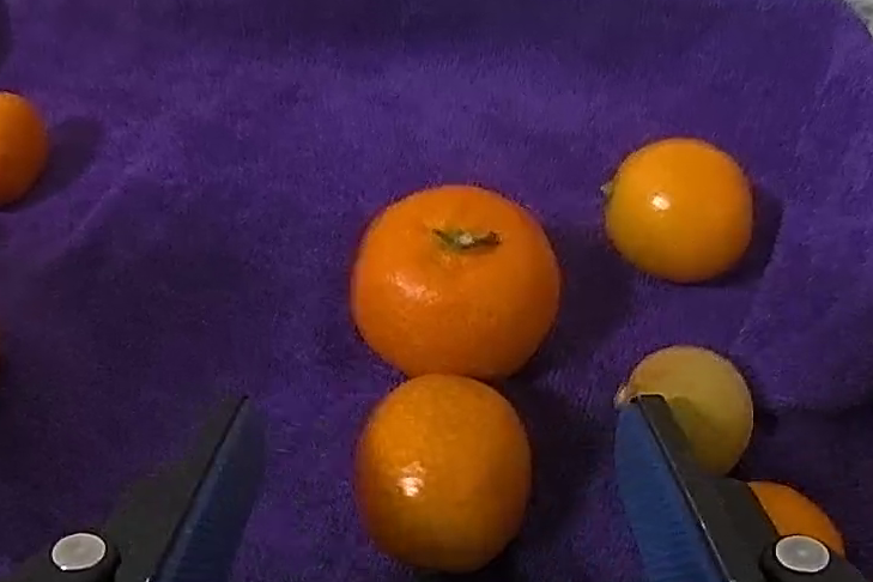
How far would I have to move to get from the orange at [441, 478] to the purple towel at [235, 110] in a straight line? 15.1 cm
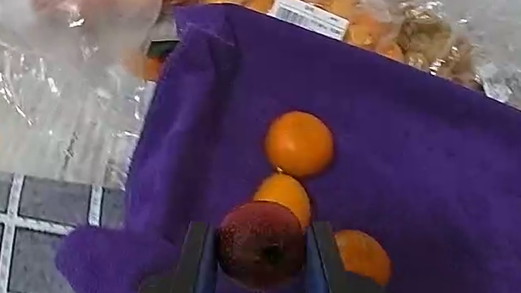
How far would I have to move to get from the purple towel at [440, 170] to the orange at [298, 138] in a straight line? 12.5 cm
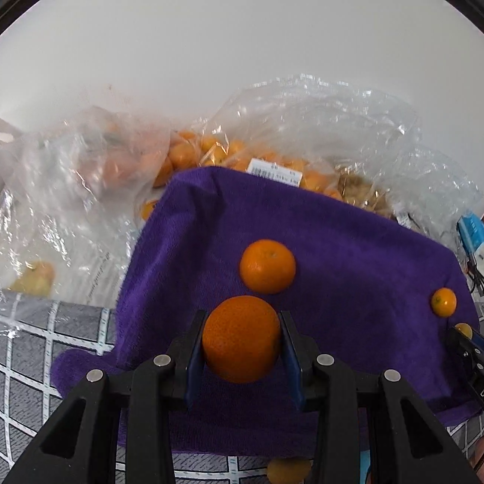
How far would I have to move to get from the orange at [241, 331] to the purple cloth at [367, 276] in a straight line? 16.3 cm
